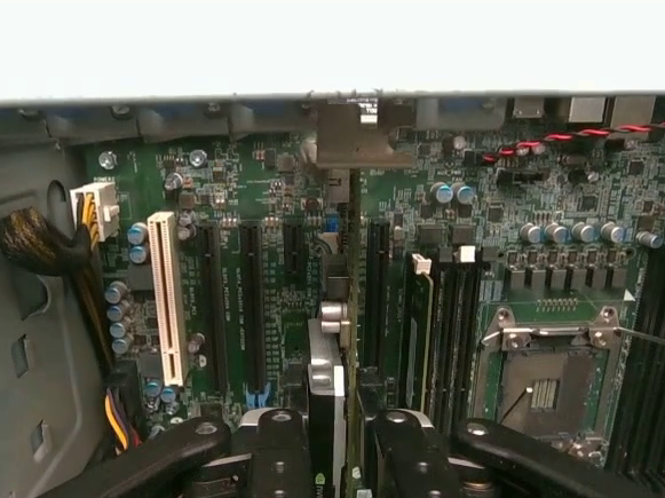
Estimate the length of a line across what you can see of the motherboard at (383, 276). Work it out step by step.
Physical size ≈ 27.7 cm
Edge pixels: (100, 257), (640, 294)
Size in the image = √((640 − 100)² + (294 − 257)²) = 541 px
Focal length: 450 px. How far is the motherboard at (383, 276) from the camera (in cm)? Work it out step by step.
Depth = focal length × physical size ÷ size in the image = 450 × 27.7 ÷ 541 = 23.0 cm
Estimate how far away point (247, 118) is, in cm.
10.0
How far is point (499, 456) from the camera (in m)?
0.092
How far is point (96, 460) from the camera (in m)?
0.223
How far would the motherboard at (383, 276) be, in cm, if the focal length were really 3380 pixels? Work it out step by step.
Depth = focal length × physical size ÷ size in the image = 3380 × 27.7 ÷ 541 = 173.1 cm
